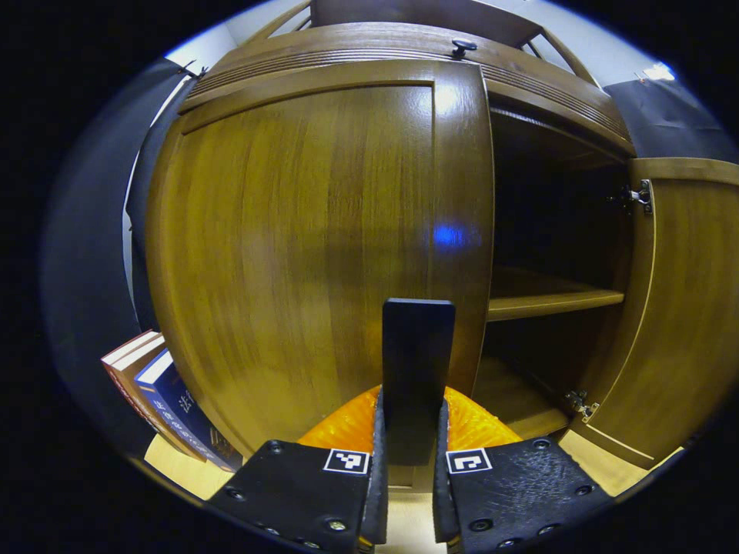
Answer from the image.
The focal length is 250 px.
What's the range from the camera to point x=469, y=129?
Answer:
120 mm.
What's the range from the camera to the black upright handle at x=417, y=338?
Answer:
101 mm.
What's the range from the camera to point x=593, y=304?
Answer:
179 mm.
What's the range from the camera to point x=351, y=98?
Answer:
124 mm.
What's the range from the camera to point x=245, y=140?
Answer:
131 mm.
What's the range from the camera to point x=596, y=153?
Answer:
162 mm.
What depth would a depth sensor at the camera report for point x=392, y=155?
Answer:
136 mm.
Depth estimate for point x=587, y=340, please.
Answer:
254 mm.
